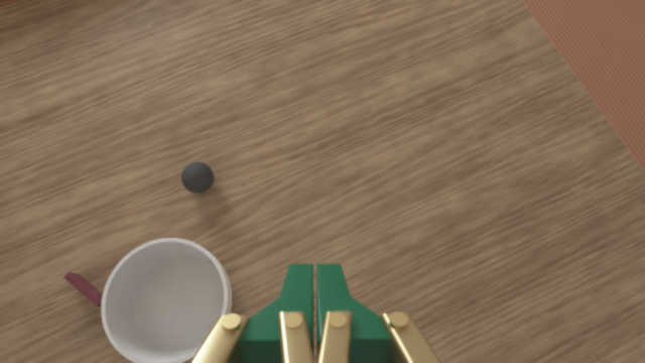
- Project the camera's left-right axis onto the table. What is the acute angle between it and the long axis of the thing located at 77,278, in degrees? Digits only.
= 37
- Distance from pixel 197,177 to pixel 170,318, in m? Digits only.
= 0.17
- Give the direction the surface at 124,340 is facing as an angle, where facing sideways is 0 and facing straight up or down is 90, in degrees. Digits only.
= 3
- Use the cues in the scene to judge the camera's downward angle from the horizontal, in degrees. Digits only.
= 73
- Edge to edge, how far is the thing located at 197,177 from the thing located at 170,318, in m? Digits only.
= 0.07
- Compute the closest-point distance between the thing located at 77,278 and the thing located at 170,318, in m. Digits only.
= 0.02
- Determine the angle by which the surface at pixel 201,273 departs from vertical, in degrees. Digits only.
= 90
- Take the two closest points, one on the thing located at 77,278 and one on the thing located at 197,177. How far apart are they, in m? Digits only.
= 0.16
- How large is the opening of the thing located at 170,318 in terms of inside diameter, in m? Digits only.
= 0.12
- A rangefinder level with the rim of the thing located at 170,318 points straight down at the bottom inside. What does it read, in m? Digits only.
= 0.06
